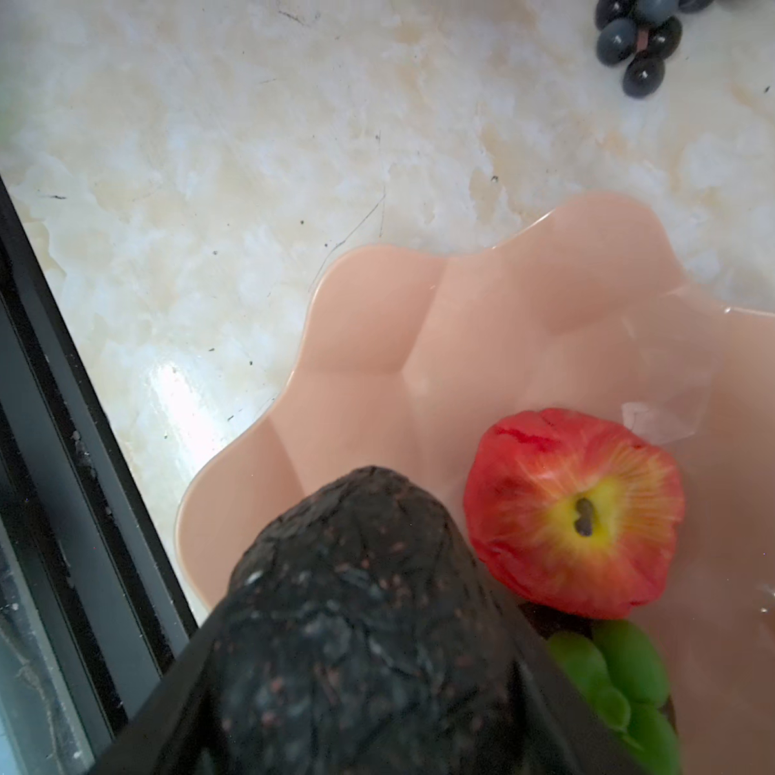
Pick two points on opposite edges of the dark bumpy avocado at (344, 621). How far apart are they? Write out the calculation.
Actual size ≈ 4.5 cm
Opposite edges: (222, 624), (501, 619)
Apparent size = √((501 − 222)² + (624 − 619)²) = 279 px
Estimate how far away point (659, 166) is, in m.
0.224
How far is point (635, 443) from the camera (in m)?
0.138
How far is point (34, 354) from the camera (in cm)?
22.5
